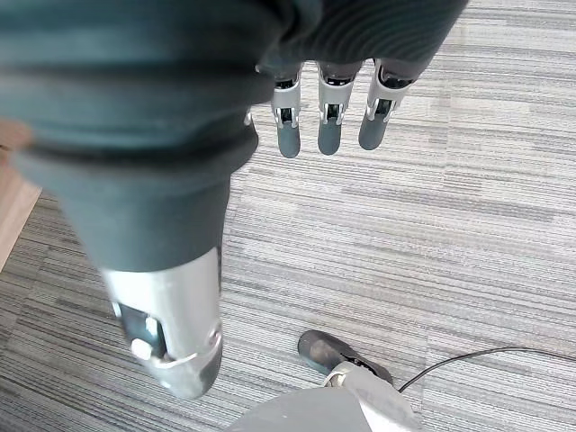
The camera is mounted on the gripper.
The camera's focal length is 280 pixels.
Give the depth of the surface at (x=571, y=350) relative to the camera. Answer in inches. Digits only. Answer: 17.7
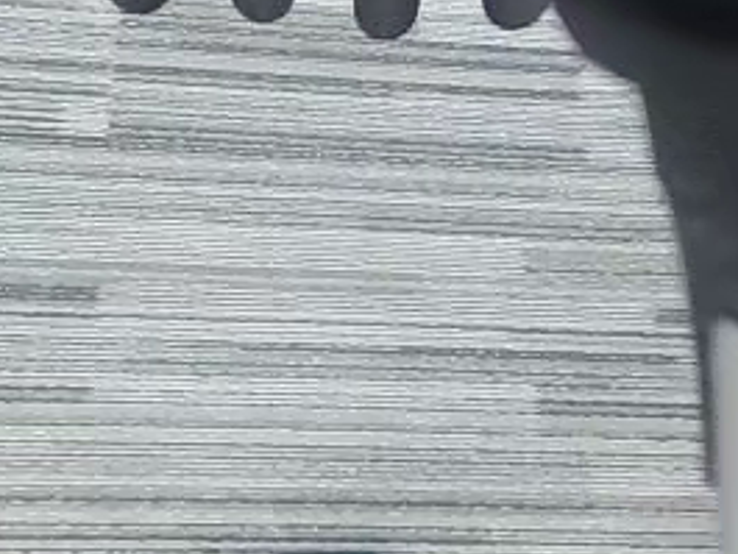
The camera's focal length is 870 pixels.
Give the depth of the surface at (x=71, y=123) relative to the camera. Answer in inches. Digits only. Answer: 22.2
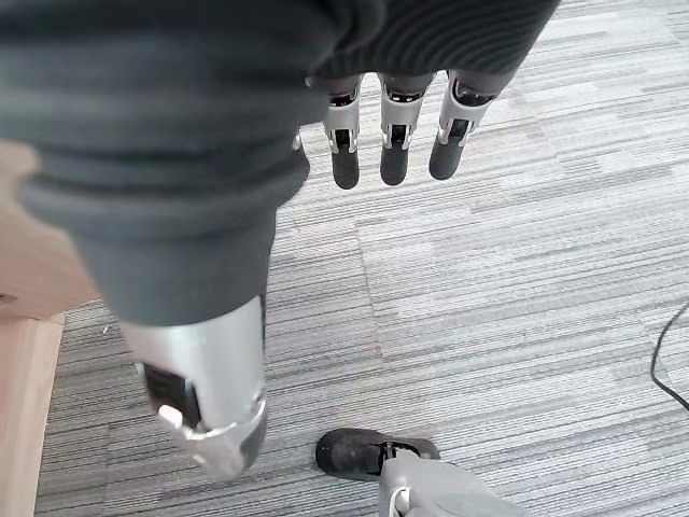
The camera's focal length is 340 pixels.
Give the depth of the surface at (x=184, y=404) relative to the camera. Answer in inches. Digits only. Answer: 2.8
